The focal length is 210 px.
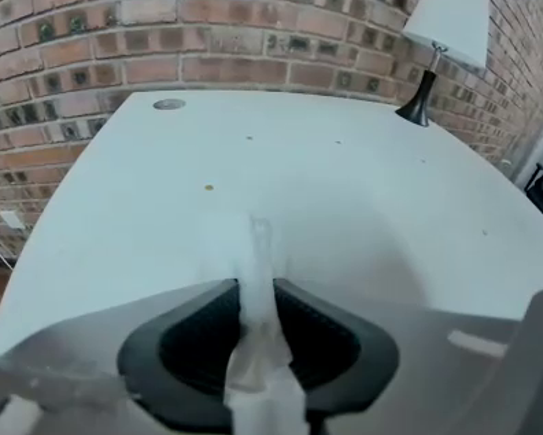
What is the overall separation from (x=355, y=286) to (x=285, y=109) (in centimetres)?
32.4

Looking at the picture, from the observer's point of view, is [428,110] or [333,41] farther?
[428,110]

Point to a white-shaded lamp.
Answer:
[447, 25]

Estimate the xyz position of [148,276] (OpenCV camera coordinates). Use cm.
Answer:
(-7.8, 4.1, 12.2)

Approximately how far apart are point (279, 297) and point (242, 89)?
1.452ft

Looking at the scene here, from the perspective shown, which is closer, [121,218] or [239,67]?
[121,218]

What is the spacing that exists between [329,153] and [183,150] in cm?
18.6

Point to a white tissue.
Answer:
(266, 400)

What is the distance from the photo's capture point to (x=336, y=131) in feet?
1.036

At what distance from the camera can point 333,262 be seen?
15.6cm

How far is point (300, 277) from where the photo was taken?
150mm

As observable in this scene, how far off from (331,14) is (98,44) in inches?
19.63

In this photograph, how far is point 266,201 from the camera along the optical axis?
0.608ft

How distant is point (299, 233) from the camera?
0.168 metres

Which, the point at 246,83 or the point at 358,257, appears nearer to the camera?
the point at 358,257

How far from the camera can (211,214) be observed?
0.540ft

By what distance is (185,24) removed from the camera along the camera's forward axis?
26.3 cm

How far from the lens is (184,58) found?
1.027 feet

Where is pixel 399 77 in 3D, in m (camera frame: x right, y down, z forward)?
(0.389, -0.386, 0.474)
